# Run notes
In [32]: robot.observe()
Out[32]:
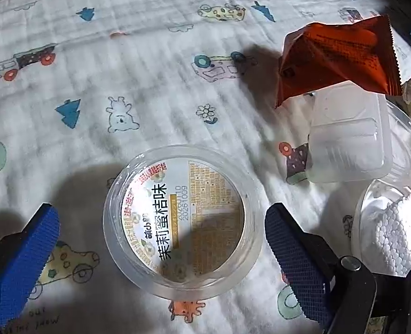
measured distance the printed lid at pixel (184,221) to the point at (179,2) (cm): 19.9
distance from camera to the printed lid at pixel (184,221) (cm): 12.2
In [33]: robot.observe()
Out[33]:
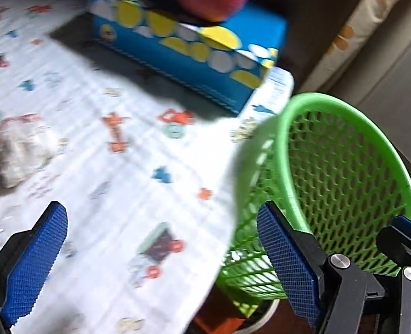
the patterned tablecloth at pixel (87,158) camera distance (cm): 24.7
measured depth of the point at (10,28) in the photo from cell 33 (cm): 28.8
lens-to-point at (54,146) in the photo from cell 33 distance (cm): 20.3
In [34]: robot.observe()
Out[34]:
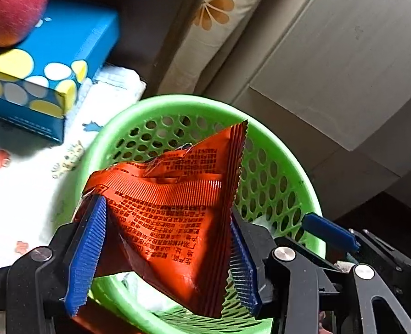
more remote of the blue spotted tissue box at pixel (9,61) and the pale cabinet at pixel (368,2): pale cabinet
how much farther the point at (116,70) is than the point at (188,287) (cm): 22.7
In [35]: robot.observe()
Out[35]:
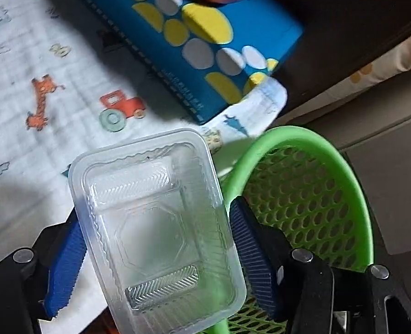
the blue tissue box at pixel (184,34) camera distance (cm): 19.6
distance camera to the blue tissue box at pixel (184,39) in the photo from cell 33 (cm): 27.0
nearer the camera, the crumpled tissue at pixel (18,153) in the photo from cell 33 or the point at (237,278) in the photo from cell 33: crumpled tissue at pixel (18,153) in the photo from cell 33
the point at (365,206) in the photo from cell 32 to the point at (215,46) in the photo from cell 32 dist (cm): 16.0
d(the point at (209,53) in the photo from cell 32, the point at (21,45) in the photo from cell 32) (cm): 14.7
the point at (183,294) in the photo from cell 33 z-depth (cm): 21.3
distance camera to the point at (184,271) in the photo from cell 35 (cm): 13.0
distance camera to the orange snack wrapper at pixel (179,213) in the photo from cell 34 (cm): 11.2
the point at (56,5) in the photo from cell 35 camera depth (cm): 21.7
